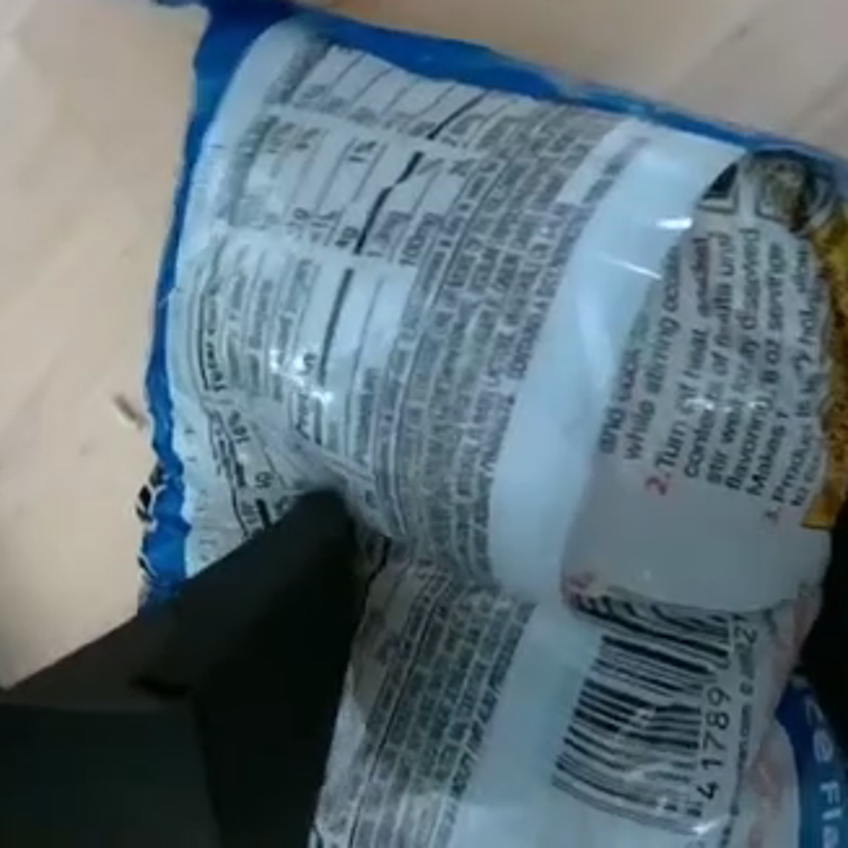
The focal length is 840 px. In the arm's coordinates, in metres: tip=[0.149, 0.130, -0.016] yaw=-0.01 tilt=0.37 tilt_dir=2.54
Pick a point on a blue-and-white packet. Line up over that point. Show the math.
Blue-and-white packet: pixel (543, 457)
Where the gripper would land: (576, 534)
Gap right in the image ≈ 0.004 m
Gap up in the image ≈ 0.018 m
Image right, in the arm's axes = (cos(yaw), sin(yaw)) = (cos(-0.01), sin(-0.01)) = (1.000, -0.010)
Image up, in the arm's axes = (-sin(yaw), cos(yaw)) = (0.010, 1.000)
Move = gap right · image right + gap up · image up = 0.004 · (1.000, -0.010) + 0.018 · (0.010, 1.000) = (0.004, 0.018) m
Goal = tip + move = (0.149, 0.130) + (0.004, 0.018) = (0.153, 0.148) m
Length of the move = √(0.004² + 0.018²) = 0.018 m
Lined up already (within 0.02 m)? 0.018 < 0.02, so yes
